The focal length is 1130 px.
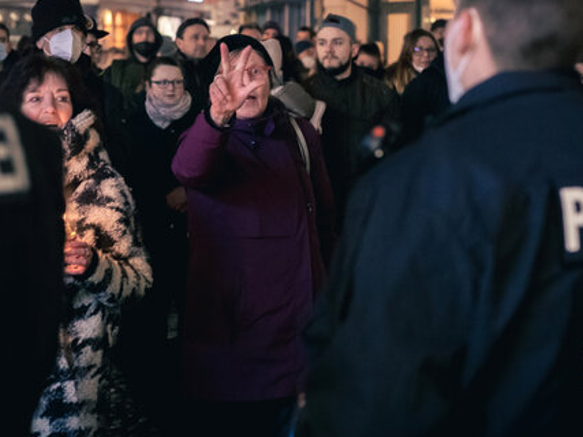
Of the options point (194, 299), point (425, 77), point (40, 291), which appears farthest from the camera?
point (425, 77)

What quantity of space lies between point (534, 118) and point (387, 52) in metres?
21.6

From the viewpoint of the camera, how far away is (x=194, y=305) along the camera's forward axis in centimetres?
473

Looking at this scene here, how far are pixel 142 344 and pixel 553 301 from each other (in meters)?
5.44

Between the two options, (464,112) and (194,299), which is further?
(194,299)

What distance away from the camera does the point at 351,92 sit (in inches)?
326

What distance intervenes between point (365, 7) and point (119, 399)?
18.1m

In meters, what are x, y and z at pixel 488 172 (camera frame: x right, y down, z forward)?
(0.38, -0.09, 2.23)

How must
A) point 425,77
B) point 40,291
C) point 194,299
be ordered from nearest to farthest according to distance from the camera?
point 40,291 < point 194,299 < point 425,77

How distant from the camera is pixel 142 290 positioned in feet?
14.2

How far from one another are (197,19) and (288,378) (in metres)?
5.61

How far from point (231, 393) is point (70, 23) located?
10.0ft

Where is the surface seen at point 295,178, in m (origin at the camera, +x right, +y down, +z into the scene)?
(0.02, -0.17, 4.90)

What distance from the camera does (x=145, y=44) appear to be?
10.4m

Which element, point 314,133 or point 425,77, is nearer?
point 314,133

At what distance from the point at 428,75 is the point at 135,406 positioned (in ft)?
9.10

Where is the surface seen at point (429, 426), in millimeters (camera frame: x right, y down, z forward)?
(267, 404, 2212)

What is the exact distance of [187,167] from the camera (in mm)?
4519

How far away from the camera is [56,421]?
4.12 m

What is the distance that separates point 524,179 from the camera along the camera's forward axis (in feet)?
7.37

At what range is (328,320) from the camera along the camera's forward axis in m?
2.36

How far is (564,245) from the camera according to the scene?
2263 mm

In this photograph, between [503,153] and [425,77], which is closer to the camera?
[503,153]
